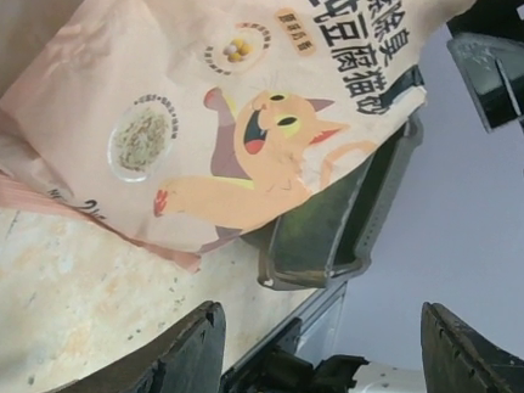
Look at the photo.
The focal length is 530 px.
the bag at (201, 101) sideways distance from gripper - left by 7.2 centimeters
the bag at (201, 101) offset from the gripper tips along pointing direction - 18.5 centimeters
